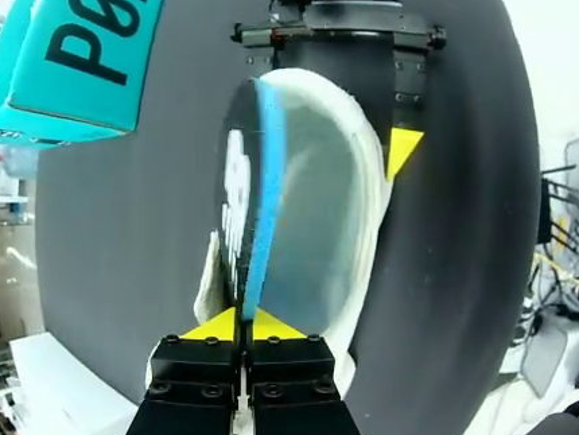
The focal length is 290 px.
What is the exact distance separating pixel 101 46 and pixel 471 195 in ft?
1.189

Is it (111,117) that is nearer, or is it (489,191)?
(489,191)

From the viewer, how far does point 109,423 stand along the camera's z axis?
0.817 ft

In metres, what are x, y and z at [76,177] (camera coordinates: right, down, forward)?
(-0.303, -0.056, 0.321)

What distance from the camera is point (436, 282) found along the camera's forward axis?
191 mm

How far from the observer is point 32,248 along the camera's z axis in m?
1.792

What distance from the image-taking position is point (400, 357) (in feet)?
0.655

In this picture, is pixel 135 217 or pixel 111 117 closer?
pixel 111 117

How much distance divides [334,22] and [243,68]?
0.118m

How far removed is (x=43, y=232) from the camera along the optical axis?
0.365m

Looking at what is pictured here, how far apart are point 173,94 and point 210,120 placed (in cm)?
6.3

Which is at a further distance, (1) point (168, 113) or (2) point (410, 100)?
(1) point (168, 113)

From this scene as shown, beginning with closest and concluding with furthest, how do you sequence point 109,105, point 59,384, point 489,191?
point 489,191 → point 109,105 → point 59,384

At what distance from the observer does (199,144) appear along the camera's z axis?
249mm

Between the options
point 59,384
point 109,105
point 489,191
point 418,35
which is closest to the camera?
point 418,35

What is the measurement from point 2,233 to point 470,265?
13.691ft

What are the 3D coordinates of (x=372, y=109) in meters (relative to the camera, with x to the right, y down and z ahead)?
(0.066, -0.080, 0.200)

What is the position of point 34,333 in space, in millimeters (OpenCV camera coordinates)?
(-2683, 1349, 1956)

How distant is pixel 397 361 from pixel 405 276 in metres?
0.073

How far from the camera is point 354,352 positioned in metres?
0.211

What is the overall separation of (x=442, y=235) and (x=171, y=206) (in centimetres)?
24.1

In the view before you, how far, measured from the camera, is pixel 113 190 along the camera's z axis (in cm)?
29.1

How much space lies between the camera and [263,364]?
3.01 inches
